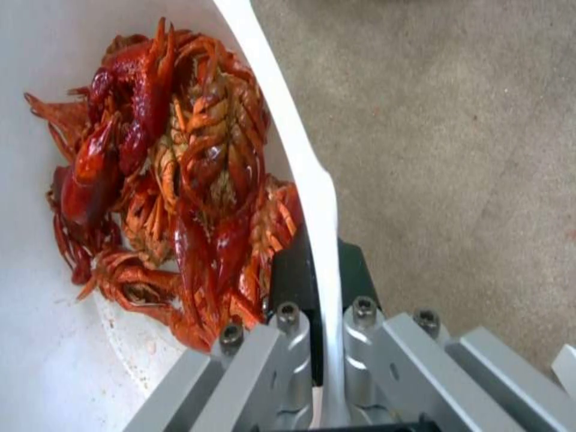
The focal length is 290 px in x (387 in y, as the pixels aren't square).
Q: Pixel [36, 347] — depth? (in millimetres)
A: Roughly 191 mm
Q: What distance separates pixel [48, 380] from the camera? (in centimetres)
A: Roughly 19.0 cm
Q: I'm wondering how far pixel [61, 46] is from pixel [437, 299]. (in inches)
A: Roughly 28.7 in
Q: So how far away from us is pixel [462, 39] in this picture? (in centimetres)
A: Roughly 58.6 cm
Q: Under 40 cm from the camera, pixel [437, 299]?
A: No
